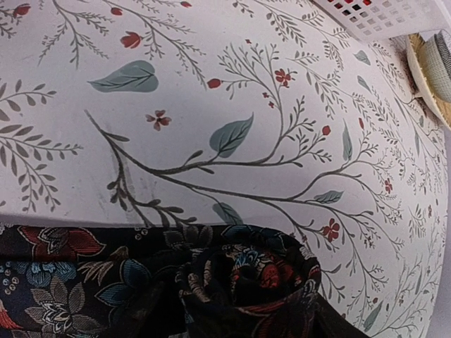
Vertical fingertip aim correction toward the woven dish @ <416, 67> (wrist cam) ... Up
the woven dish @ <416, 67> depth along approach from the jaw tips ... 19.2 cm
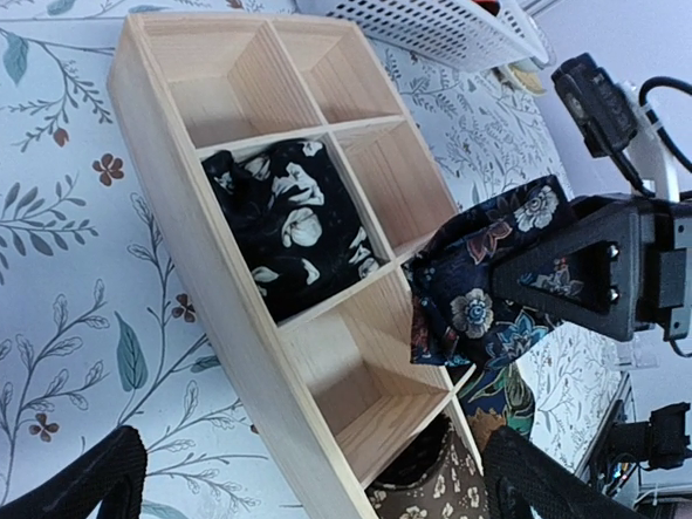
the wooden tray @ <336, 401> depth along approach from the jaw tips ... 9.2 cm
